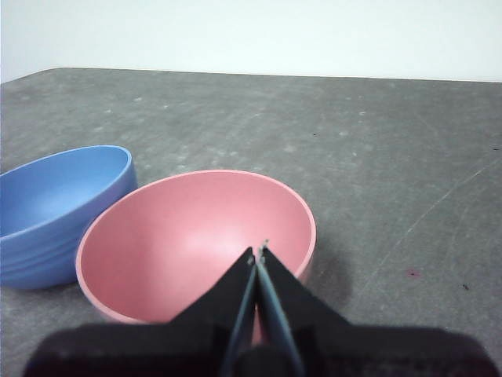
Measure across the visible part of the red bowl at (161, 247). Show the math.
True size ≈ 14.5 cm
Opposite edges: (78, 276), (306, 206)
Size in pixels = sqrt((306 - 78)^2 + (276 - 206)^2) = 239 px
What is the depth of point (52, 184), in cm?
34.2
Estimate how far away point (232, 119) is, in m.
0.574
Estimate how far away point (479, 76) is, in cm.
65.9
